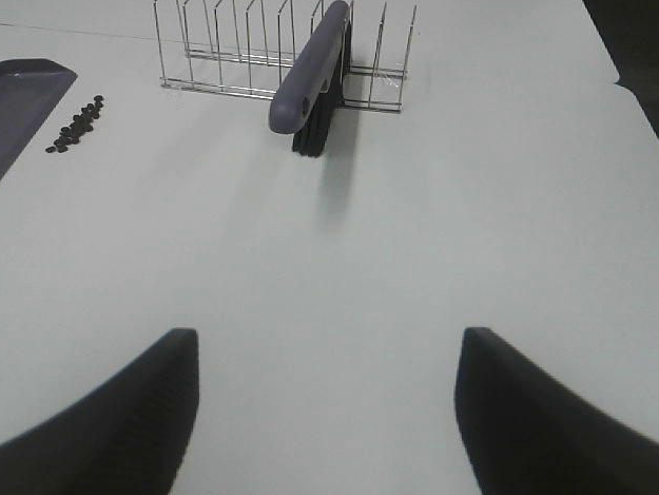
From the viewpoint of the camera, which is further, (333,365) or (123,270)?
(123,270)

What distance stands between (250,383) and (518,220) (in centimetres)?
30.1

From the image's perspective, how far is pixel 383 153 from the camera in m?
0.582

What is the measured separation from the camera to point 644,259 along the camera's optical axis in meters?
0.489

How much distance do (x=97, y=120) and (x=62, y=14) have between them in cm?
29.5

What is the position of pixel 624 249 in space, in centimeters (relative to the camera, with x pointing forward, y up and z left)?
(49.6, -0.2, -27.4)

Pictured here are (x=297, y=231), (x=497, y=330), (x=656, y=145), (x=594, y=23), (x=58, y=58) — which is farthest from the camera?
(x=594, y=23)

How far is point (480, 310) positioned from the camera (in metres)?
0.443

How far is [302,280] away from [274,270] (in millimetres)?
26

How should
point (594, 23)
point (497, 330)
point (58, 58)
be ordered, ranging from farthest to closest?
point (594, 23) → point (58, 58) → point (497, 330)

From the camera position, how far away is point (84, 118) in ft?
1.971

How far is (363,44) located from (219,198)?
14.39 inches

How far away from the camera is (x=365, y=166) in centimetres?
56.6

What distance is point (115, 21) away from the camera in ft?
2.508

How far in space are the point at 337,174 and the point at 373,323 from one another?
18.8 cm

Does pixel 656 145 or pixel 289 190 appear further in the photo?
pixel 656 145

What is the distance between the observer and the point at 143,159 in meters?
0.558

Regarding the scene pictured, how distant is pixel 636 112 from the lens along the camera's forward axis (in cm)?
65.3

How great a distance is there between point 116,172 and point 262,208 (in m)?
0.160

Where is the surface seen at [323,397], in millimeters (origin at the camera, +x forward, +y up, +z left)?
(387, -108, 5)

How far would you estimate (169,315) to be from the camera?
42.9cm

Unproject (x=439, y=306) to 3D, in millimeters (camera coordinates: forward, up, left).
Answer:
(444, -49, -92)
